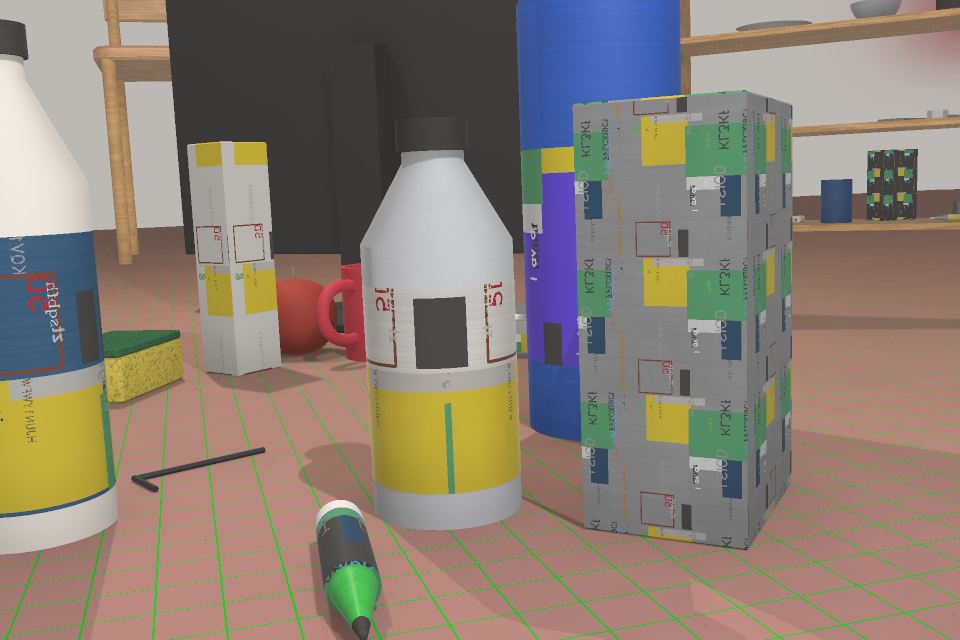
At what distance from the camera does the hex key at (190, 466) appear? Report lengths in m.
0.499 meters
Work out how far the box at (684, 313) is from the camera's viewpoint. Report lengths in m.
0.360 meters
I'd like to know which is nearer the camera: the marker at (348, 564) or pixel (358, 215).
the marker at (348, 564)
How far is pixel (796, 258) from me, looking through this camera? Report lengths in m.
1.594 meters
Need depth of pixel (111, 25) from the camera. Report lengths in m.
2.408 meters
